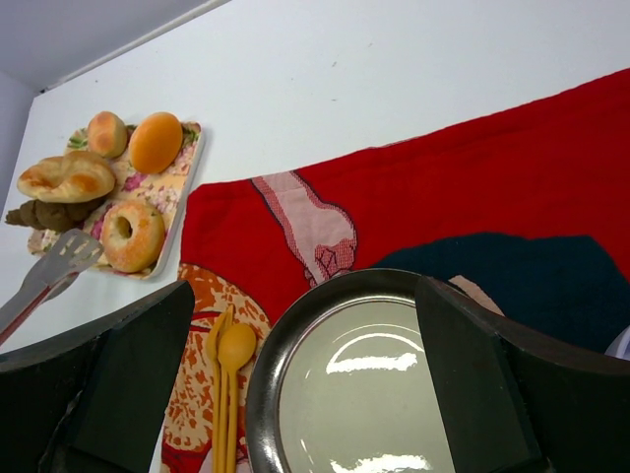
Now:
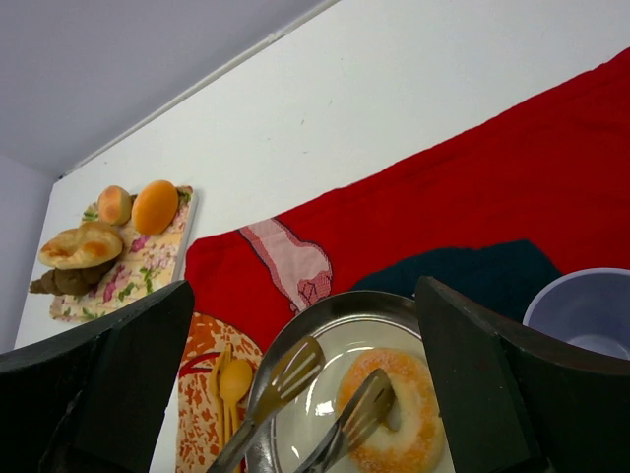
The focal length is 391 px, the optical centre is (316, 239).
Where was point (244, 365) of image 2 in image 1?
[247, 330]
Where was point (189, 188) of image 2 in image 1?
[196, 126]
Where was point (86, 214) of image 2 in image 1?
[72, 140]
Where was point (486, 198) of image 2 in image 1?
[548, 182]
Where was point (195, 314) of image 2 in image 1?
[194, 268]
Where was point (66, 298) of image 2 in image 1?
[47, 232]
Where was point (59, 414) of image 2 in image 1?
on the gripper
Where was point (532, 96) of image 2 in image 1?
[618, 68]
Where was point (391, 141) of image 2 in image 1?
[439, 100]
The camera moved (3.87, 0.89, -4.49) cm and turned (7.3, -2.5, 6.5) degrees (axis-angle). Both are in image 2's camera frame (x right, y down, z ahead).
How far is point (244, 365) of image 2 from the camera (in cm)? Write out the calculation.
Match in image 1: (247, 330)
Lens distortion: small
With the camera's turn undone = (247, 330) rotated by (-7.3, 2.5, -6.5) degrees = (276, 390)
Shift in x = 276 - 244 = 32 px
Pixels from centre = 276 - 316 = -40 px
Depth = (focal length * move right - pixels from centre * move ahead) / shift = (391 * 3.87 - (-40) * (-4.49)) / 32 = (1513.17 - 179.6) / 32 = 1333.57 / 32 = 41.7 cm
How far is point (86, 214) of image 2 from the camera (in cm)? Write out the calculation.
Match in image 1: (72, 140)
Lens distortion: small
With the camera's turn undone = (72, 140) rotated by (-7.3, 2.5, -6.5) degrees = (93, 219)
Shift in x = 93 - 86 = 7 px, too small to triangulate
Depth ≈ 69.9 cm
